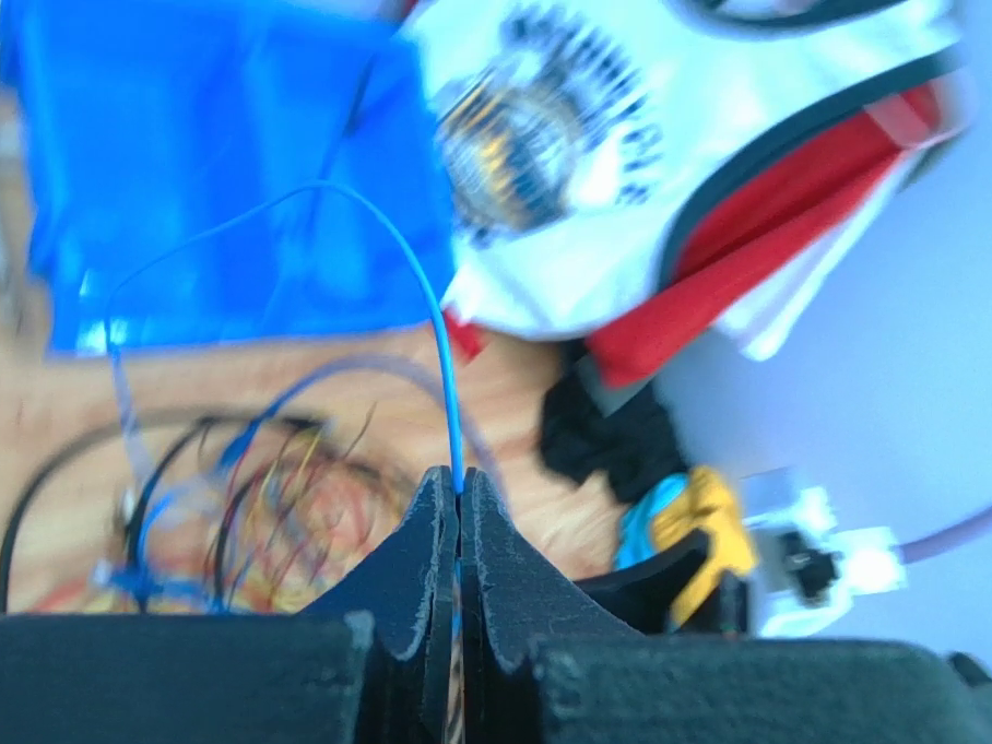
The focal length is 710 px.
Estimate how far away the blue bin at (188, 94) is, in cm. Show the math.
Physical size ≈ 30.5 cm
Edges: (29, 179), (435, 146)
Size in the image = √((435 − 29)² + (179 − 146)²) = 407 px
Depth = focal length × physical size ÷ size in the image = 710 × 30.5 ÷ 407 = 53.2 cm
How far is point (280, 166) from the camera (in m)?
0.507
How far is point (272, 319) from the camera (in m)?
0.536
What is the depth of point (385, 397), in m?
0.644
